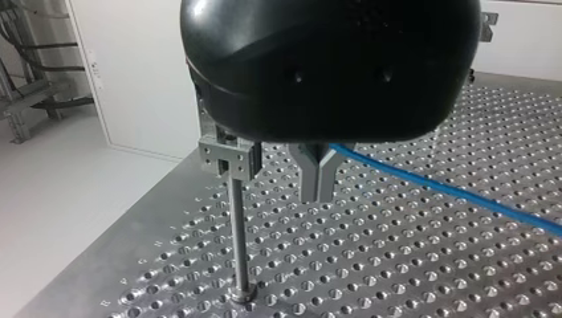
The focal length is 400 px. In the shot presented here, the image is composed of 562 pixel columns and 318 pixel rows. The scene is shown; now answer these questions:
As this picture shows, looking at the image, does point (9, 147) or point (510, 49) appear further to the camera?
point (9, 147)

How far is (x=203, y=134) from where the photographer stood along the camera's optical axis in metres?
0.210

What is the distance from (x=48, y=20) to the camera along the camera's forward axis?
1.719 metres

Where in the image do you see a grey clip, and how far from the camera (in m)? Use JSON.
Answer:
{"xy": [228, 158], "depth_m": 0.206}

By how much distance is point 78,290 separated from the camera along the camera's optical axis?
281 millimetres

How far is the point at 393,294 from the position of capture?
10.98 inches

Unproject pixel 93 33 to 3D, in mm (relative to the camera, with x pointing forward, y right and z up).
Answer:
(1437, -682, 490)

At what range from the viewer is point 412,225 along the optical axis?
0.338 metres

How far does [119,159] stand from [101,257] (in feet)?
4.831

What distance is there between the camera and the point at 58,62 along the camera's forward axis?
6.007 feet

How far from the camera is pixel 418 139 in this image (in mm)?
457

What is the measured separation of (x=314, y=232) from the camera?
13.01 inches

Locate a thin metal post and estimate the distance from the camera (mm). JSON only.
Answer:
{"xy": [237, 232], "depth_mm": 244}

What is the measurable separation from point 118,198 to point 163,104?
1.255 feet

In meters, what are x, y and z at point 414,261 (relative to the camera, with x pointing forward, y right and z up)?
(0.307, 0.098, -0.069)

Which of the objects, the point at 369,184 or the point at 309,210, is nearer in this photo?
the point at 309,210

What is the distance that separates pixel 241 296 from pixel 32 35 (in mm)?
1943

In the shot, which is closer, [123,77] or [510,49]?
[510,49]

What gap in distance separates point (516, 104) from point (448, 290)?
361 mm
